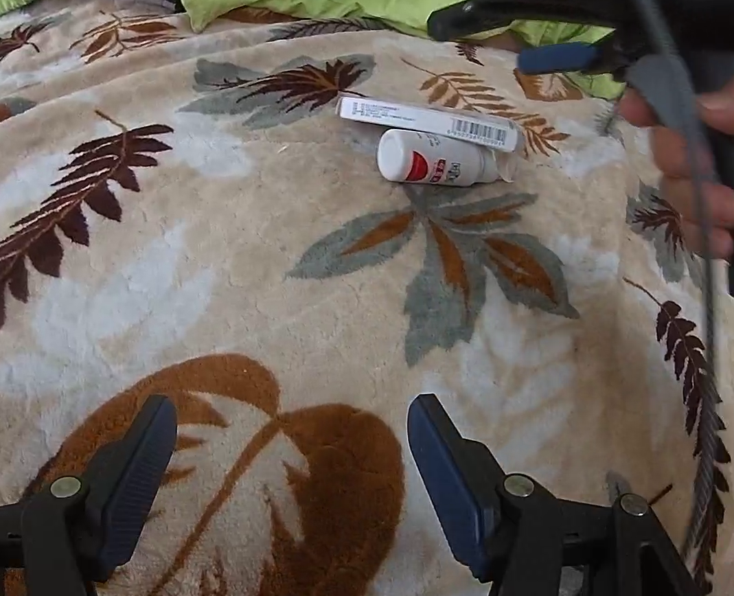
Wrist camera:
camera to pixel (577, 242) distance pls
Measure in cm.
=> 25.1 centimeters
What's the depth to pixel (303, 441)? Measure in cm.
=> 13.6 centimeters
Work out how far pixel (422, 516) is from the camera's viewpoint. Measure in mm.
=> 129 millimeters
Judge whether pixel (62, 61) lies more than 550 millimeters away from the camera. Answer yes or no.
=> no
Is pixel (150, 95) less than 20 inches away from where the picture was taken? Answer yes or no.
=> yes
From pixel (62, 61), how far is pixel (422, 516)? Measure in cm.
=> 42.9 centimeters
